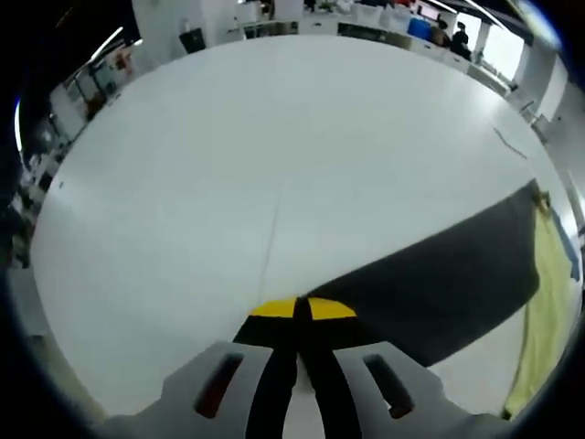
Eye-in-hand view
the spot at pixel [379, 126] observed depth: 8 inches
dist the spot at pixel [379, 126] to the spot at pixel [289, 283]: 8 inches
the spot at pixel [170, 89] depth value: 13 inches
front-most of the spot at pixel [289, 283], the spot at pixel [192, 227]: the spot at pixel [289, 283]
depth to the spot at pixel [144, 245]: 6 inches
